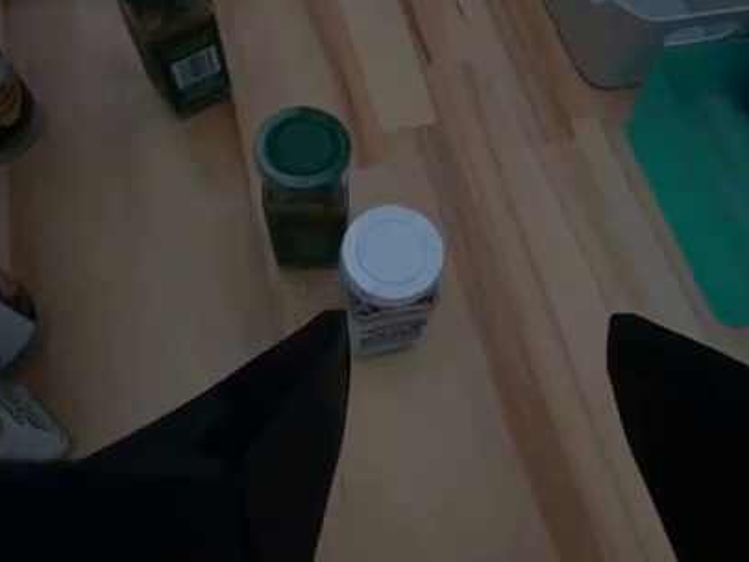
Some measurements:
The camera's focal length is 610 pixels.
Prompt: Is the lid at <392, 248>'s width under 0.7 inches?
Response: no

Prompt: How far does the camera sit from the lid at <392, 248> (inches)? Number only.
Response: 10

